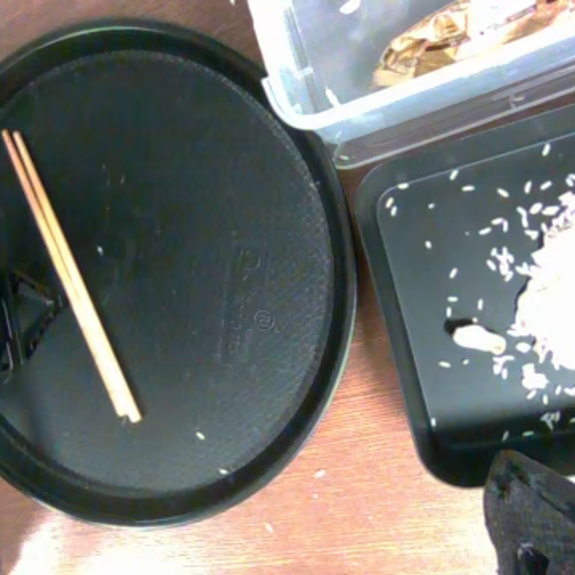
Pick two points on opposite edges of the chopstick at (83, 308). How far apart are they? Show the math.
Physical size ≈ 24.6 cm
Endpoints: (8, 131), (131, 421)
Size in pixels = sqrt((131 - 8)^2 + (421 - 131)^2) = 315 px
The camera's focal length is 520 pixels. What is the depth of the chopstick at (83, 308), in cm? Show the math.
Distance from the camera = focal length * physical size / size in pixels = 520 * 24.6 / 315 = 40.6 cm
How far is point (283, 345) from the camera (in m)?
0.349
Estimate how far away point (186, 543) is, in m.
0.386
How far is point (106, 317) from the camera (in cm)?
39.1
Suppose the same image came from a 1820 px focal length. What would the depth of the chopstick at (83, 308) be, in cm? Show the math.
Distance from the camera = focal length * physical size / size in pixels = 1820 * 24.6 / 315 = 142.1 cm
